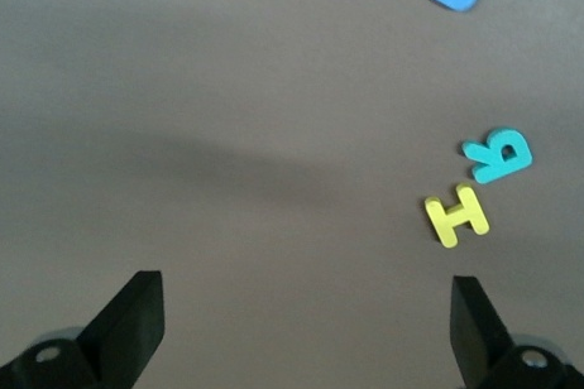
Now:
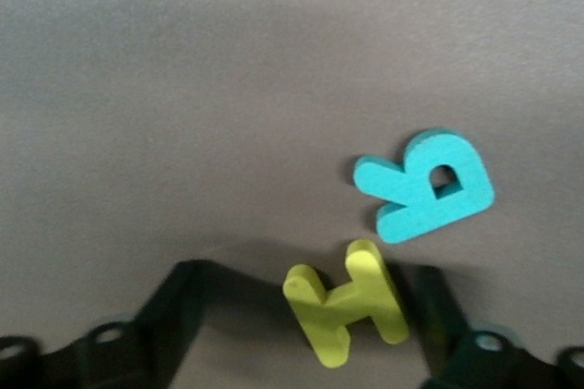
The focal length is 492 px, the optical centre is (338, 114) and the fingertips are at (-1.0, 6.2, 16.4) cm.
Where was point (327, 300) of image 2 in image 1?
[446, 214]
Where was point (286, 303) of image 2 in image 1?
[425, 215]
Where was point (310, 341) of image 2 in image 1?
[437, 233]
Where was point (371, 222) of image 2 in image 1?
[470, 174]
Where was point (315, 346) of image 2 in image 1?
[440, 236]
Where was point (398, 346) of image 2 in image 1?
[484, 236]
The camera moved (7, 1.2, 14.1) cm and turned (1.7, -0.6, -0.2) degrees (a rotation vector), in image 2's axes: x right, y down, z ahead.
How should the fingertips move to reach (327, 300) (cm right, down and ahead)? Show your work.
Same point in image 1: (446, 214)
Lens distortion: small
Without the rotation = (446, 214) rotated by (-1.7, 0.6, 0.2) degrees = (452, 230)
Disparity in x = 452 - 327 = 125 px
Pixels from centre = 452 - 338 = 114 px
Depth = (focal length × move right - pixels from centre × move ahead) / disparity = (492 × 7 - 114 × 14.1) / 125 = (3444 - 1607.4) / 125 = 1836.6 / 125 = 14.7 cm
Right of the camera = (x - centre x) × depth / focal length = (327 - 338) × 14.7 / 492 = -0.3 cm
Down from the camera = (y - centre y) × depth / focal length = (300 - 114) × 14.7 / 492 = 5.6 cm
From the fingertips = (right, down, depth) - fingertips = (-0.3, 5.6, 14.7) - (-1.0, 6.2, 16.4) = (0.7, -0.6, -1.7) cm
Between the fingers? yes
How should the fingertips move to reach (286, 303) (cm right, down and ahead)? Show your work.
Same point in image 1: (425, 215)
Lens distortion: small
Without the rotation = (425, 215) rotated by (-1.7, 0.6, 0.2) degrees = (431, 231)
Disparity in x = 431 - 286 = 145 px
Pixels from centre = 431 - 338 = 93 px
Depth = (focal length × move right - pixels from centre × move ahead) / disparity = (492 × 7 - 93 × 14.1) / 145 = (3444 - 1311.3) / 145 = 2132.7 / 145 = 14.7 cm
Right of the camera = (x - centre x) × depth / focal length = (286 - 338) × 14.7 / 492 = -1.6 cm
Down from the camera = (y - centre y) × depth / focal length = (303 - 114) × 14.7 / 492 = 5.6 cm
From the fingertips = (right, down, depth) - fingertips = (-1.6, 5.6, 14.7) - (-1.0, 6.2, 16.4) = (-0.6, -0.6, -1.7) cm
Between the fingers? yes
